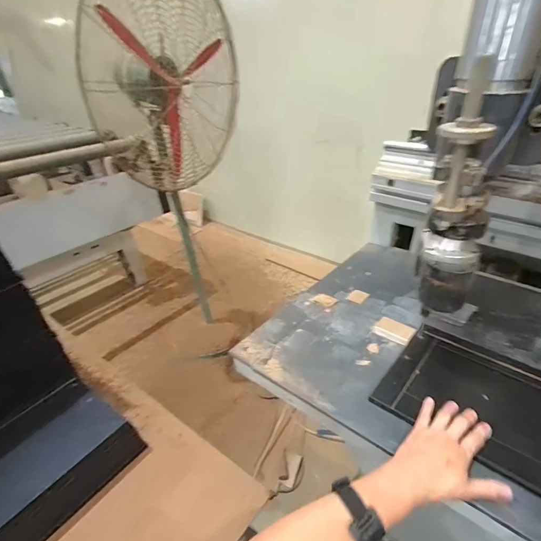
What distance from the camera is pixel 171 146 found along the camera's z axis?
1.27 m

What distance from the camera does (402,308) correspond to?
67.2 cm

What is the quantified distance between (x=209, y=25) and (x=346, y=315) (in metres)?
1.06

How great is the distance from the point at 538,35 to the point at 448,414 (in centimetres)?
45.5

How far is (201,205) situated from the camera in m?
2.78

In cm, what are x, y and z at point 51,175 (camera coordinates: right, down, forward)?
(-105.8, -44.9, 180.6)

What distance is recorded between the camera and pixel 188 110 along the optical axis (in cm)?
121.5

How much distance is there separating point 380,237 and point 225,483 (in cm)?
69.3

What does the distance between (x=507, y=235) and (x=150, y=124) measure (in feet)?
3.60

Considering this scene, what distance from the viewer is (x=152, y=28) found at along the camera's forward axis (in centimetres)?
102.5

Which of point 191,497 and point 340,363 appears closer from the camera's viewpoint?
point 340,363

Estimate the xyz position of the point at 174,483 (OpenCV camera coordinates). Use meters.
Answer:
(-0.188, 0.426, 0.644)

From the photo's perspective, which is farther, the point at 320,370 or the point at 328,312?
the point at 328,312

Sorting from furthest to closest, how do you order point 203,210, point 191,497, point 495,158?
1. point 203,210
2. point 191,497
3. point 495,158

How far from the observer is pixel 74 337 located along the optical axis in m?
1.77

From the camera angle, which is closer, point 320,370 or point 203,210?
point 320,370

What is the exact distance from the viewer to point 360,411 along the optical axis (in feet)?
1.55

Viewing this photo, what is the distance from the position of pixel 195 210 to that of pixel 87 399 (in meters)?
2.19

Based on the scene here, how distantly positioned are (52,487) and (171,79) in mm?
1124

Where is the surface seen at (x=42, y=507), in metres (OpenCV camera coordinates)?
(-0.387, 0.410, 0.574)

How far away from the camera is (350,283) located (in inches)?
30.29

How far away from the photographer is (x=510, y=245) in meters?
0.69

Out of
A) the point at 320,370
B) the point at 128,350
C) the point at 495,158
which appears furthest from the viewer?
the point at 128,350
